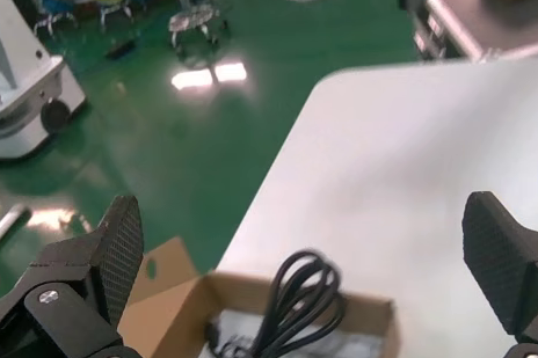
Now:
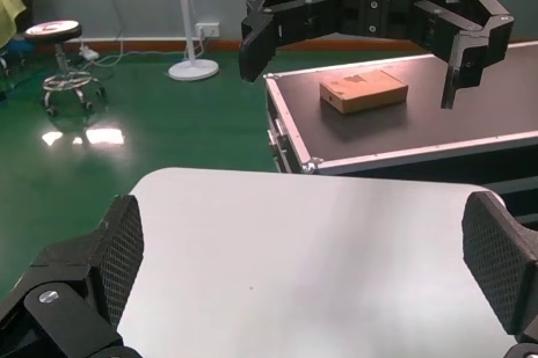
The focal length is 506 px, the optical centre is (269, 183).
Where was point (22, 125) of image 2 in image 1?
[154, 70]
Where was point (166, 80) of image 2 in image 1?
[287, 3]
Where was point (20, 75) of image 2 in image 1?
[144, 22]
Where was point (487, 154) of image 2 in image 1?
out of view
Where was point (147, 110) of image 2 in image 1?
[273, 37]
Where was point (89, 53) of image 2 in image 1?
out of view
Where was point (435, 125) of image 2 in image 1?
out of view
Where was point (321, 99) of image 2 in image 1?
out of view
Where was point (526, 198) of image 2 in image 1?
out of view
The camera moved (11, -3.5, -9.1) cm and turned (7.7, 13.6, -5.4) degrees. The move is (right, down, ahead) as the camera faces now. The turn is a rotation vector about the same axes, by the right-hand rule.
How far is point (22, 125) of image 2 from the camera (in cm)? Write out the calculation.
Match in image 1: (154, 70)
Lens distortion: small
With the camera's turn undone = (154, 70) rotated by (-7.7, -13.6, 5.4) degrees = (31, 117)
Shift in x = 31 - 22 = 9 px, too small to triangulate
Depth by eye ≈ 271.2 cm
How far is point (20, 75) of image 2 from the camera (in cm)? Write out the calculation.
Match in image 1: (144, 22)
Lens distortion: small
With the camera's turn undone = (144, 22) rotated by (-7.7, -13.6, 5.4) degrees = (27, 66)
Shift in y = 66 - 75 = -9 px, too small to triangulate
Depth by eye ≈ 330.4 cm
